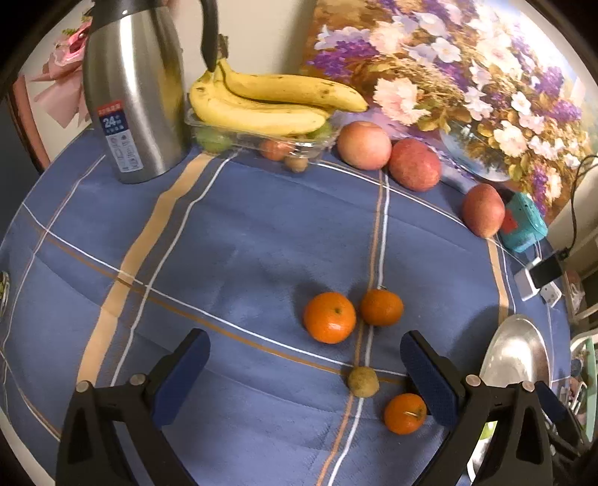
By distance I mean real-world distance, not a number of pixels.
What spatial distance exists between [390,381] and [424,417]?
0.05 m

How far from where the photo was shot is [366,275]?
0.21 metres

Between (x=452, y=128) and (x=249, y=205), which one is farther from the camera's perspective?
(x=452, y=128)

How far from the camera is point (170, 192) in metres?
0.22

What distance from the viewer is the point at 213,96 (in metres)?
0.20

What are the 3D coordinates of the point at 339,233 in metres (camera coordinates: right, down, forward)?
(0.037, -0.030, 0.230)

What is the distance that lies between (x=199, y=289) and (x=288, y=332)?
8.3cm

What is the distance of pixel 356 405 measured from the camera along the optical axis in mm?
159

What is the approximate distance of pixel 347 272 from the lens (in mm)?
211

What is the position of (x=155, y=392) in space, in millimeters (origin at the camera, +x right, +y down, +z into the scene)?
(-49, 43, 56)

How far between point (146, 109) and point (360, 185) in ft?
0.88

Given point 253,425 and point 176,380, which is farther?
point 253,425

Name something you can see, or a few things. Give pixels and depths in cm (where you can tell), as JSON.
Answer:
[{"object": "kettle", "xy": [135, 94]}, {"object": "banana tray", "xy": [259, 138], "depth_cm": 23.1}]

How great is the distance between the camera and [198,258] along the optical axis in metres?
0.19

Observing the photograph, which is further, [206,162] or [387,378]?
[206,162]

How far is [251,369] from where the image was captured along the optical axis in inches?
6.30

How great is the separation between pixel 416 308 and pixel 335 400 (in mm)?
119

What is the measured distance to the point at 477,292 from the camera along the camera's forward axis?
0.23 m
